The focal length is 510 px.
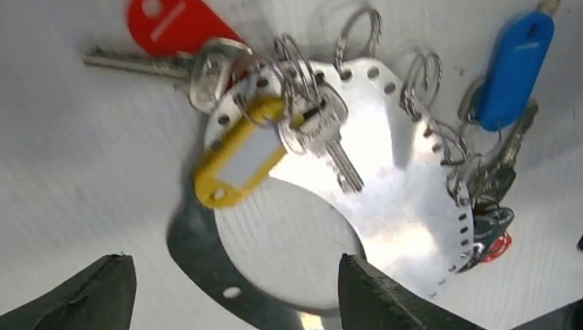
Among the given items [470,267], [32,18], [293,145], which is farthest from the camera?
[470,267]

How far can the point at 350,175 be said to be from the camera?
0.213 m

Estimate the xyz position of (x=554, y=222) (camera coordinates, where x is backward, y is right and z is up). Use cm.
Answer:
(-28.7, 14.1, -3.2)

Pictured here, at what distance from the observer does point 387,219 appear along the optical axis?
23.8 cm

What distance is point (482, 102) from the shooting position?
214mm

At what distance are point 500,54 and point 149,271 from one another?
0.162m

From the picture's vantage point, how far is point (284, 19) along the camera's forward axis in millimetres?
167

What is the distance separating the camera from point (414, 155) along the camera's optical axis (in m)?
0.221

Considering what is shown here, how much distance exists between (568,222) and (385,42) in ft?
0.576

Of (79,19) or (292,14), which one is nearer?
(79,19)

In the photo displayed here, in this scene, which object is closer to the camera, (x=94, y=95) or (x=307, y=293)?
(x=94, y=95)

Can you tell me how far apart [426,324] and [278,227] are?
12.9 cm

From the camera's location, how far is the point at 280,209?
21.3 cm

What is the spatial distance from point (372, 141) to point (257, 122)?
54mm

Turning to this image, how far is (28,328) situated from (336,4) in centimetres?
13.3

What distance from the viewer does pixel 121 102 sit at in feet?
0.533

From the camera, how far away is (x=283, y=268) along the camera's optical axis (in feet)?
0.765

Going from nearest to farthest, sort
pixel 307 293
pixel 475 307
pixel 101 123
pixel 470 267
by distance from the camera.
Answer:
pixel 101 123 → pixel 307 293 → pixel 470 267 → pixel 475 307

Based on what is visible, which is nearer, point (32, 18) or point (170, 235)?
point (32, 18)

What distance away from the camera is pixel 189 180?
0.618ft

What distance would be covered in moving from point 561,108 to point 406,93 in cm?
8.2

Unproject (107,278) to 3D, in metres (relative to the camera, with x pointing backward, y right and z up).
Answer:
(-0.115, -0.044, -0.027)

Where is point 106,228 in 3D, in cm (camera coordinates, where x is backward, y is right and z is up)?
(-18.7, -7.1, -2.4)
